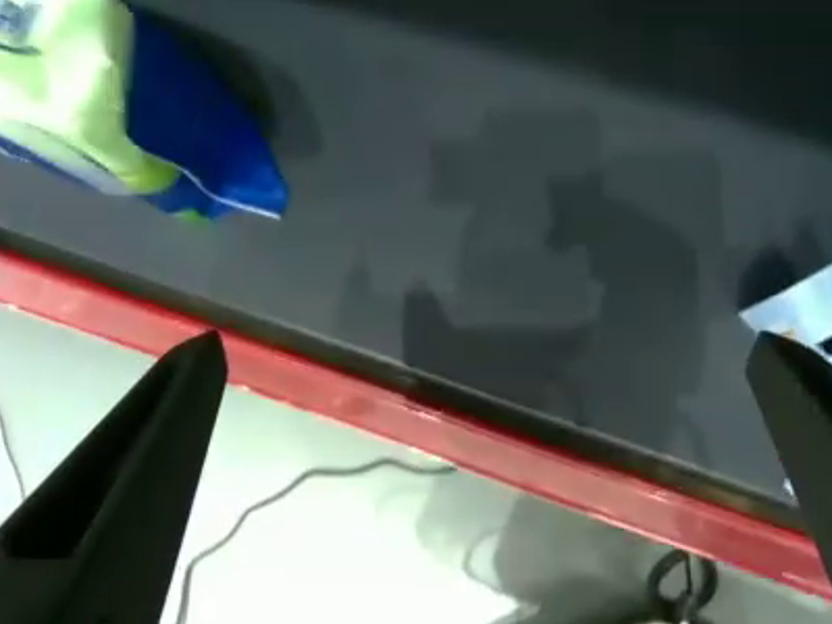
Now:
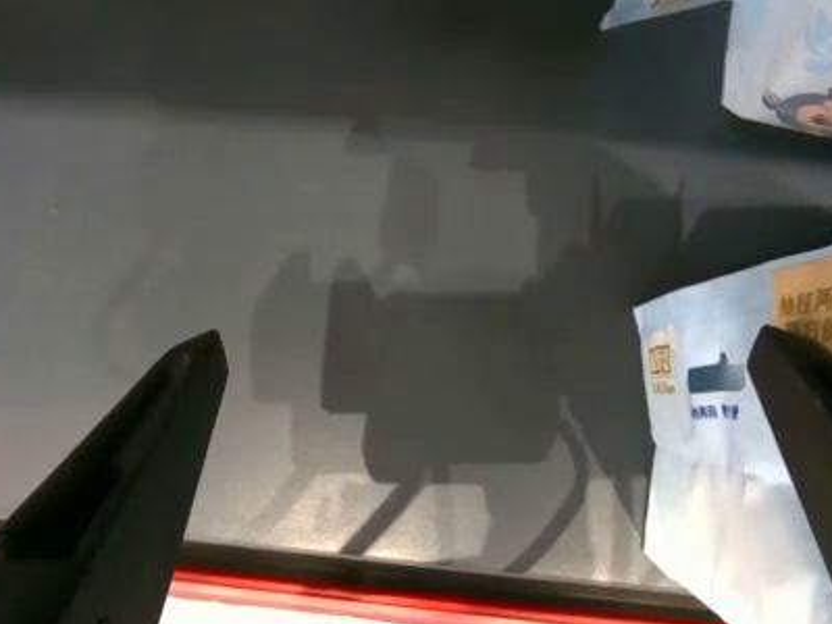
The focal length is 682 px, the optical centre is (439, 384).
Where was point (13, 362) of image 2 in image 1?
[431, 243]
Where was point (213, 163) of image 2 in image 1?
[622, 127]
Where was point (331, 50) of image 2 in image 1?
[735, 63]
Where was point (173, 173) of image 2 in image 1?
[589, 128]
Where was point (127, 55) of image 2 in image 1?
[573, 30]
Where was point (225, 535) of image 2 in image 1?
[570, 418]
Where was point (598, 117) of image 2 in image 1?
out of view
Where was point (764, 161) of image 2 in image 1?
out of view
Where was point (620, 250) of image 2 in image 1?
out of view
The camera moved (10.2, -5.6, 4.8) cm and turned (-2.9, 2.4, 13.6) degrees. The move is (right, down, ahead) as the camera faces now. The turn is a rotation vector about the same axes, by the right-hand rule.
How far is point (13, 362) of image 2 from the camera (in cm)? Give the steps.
In image 1: (431, 243)
Lens distortion: small
With the camera's turn undone = (431, 243) rotated by (2.9, -2.4, -13.6) degrees = (365, 216)
Disparity in x = 365 − 13 = 352 px
Pixels from centre = 365 − 439 = -74 px
Depth = (focal length × move right − pixels from centre × move ahead) ÷ disparity = (682 × 10.2 − (-74) × 4.8) ÷ 352 = (6956.4 − (-355.2)) ÷ 352 = 7311.6 ÷ 352 = 20.8 cm
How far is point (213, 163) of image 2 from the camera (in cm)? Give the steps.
In image 1: (622, 127)
Lens distortion: small
With the camera's turn undone = (622, 127) rotated by (2.9, -2.4, -13.6) degrees = (525, 56)
Disparity in x = 525 − 213 = 312 px
Pixels from centre = 525 − 439 = 86 px
Depth = (focal length × move right − pixels from centre × move ahead) ÷ disparity = (682 × 10.2 − 86 × 4.8) ÷ 312 = (6956.4 − 412.8) ÷ 312 = 6543.6 ÷ 312 = 21.0 cm
